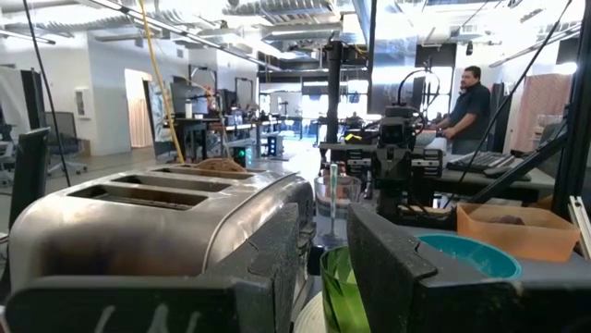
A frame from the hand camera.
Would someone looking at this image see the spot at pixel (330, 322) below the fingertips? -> Yes.
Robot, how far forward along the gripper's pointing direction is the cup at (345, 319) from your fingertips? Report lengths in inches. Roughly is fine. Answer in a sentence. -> Only counting the approach direction, the cup at (345, 319) is forward of the fingertip plane by 5 inches.
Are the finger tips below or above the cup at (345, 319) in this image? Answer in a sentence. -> The finger tips appear above the cup at (345, 319) in the image.
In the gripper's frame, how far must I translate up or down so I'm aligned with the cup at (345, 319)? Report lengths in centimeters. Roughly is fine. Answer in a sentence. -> The up/down move of the end effector in its own frame that lines it up with the cup at (345, 319) is 17 centimeters down.
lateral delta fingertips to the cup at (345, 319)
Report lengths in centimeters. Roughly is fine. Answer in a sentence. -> The lateral offset of the cup at (345, 319) from the gripper fingertips is 3 centimeters right.
